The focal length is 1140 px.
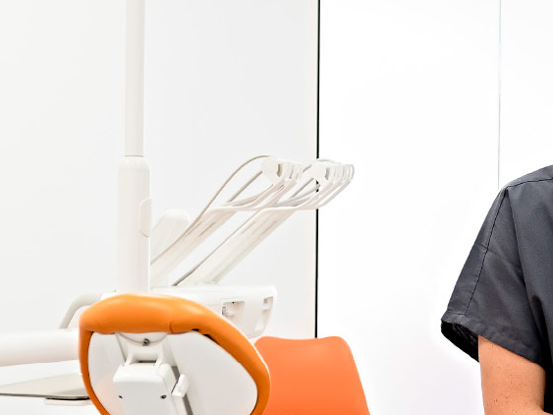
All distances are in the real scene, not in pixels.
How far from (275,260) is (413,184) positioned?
1.42 ft

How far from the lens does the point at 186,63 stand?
111 inches

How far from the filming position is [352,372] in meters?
2.12

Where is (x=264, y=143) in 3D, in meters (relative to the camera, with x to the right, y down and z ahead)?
(-0.03, -0.17, 3.01)

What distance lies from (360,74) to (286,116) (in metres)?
0.25

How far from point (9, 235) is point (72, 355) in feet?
3.81

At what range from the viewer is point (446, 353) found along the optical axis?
8.73ft

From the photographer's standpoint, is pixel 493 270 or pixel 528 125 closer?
pixel 493 270

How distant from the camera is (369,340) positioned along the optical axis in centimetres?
283

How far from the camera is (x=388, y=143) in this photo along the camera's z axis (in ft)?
9.18

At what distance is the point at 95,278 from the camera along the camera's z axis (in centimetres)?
268

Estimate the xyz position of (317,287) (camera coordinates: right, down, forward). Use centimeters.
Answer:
(11, 21, 295)

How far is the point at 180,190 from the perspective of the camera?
283cm

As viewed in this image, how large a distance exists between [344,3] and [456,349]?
0.93 m

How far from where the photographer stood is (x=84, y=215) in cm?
265

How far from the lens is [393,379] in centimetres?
275

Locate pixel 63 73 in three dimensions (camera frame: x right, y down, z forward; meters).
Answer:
(-0.47, -0.30, 2.60)

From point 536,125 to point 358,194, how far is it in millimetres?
531

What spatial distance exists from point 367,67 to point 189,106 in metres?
0.45

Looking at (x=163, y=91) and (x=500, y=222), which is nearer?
(x=500, y=222)

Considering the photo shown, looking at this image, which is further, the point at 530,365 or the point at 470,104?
the point at 470,104
